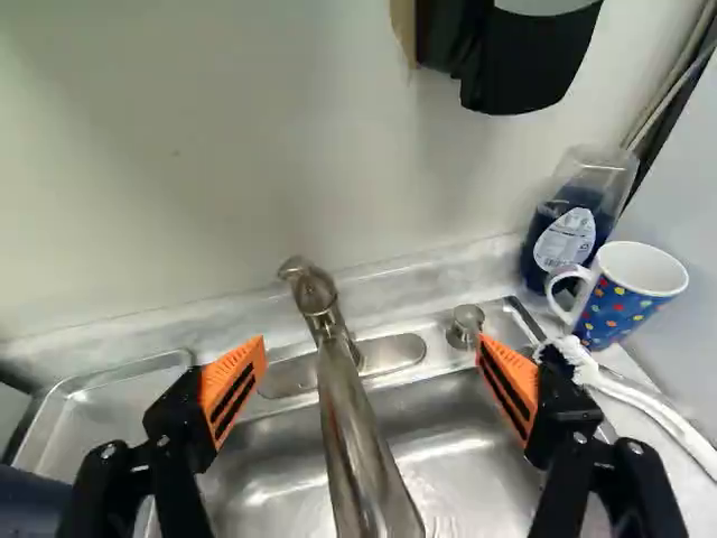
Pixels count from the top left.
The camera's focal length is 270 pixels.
Depth estimate for the tray at (123, 391), please.
1: 42.6 centimeters
2: 393.0 centimeters
3: 89.3 centimeters
4: 187.3 centimeters
1
For this image, determine the depth of the black dispenser at (527, 56).
1: 18.3 centimeters
2: 37.2 centimeters
1
Tell me the distance between the camera and point (384, 364).
1: 63.5 centimeters
2: 40.6 centimeters
2
Looking at this photo, what's the depth of the soap bottle at (570, 230)?
1: 34.1 centimeters
2: 18.0 centimeters
1
Tell me if the faucet at (343, 416) is nearer to the camera than 9.9 centimeters.
1: Yes
2: No
2
Are the camera and the white brush at (645, 402) separated by more than 20 centimeters?
1: No
2: Yes
2
